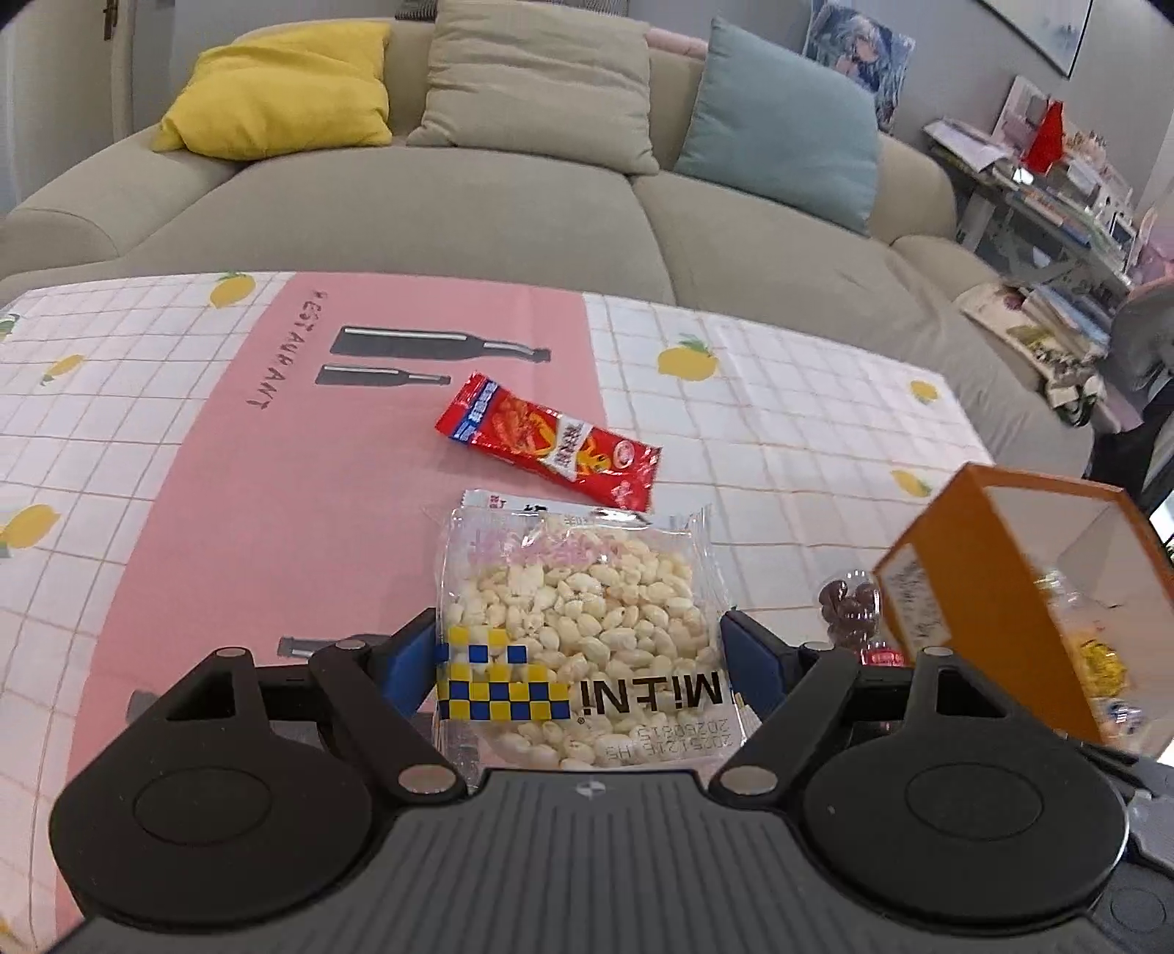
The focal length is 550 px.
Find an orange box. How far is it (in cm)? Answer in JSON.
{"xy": [954, 587], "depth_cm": 26.2}
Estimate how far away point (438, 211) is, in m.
0.59
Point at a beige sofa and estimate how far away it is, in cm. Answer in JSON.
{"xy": [439, 219], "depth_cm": 57.7}
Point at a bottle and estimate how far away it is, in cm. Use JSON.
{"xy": [851, 609], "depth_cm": 19.5}
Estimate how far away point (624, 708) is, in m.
0.13
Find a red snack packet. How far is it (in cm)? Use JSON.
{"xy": [547, 439], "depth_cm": 34.8}
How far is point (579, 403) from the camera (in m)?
0.40
